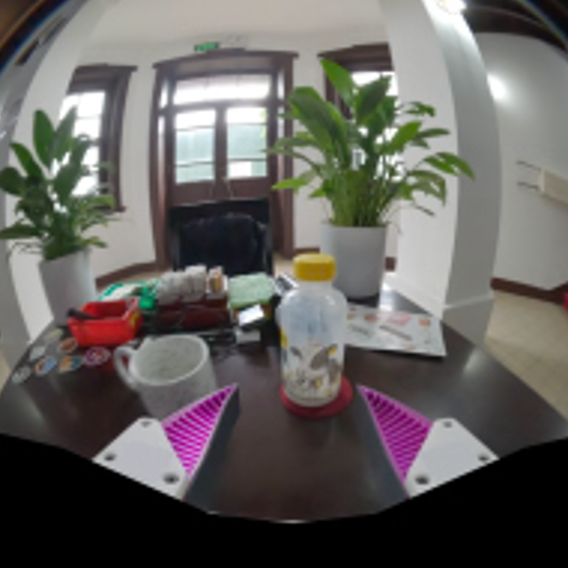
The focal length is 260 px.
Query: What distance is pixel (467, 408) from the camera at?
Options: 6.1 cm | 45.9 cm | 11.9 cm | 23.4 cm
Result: 23.4 cm
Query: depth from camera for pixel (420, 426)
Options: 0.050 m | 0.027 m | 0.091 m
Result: 0.091 m
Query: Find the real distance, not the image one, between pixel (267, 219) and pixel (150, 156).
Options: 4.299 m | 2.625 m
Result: 2.625 m
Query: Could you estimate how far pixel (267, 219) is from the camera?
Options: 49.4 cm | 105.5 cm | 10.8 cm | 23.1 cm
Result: 105.5 cm
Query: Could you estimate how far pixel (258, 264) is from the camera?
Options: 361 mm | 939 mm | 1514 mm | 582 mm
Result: 939 mm
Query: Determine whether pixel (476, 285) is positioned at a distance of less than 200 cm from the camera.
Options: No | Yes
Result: Yes
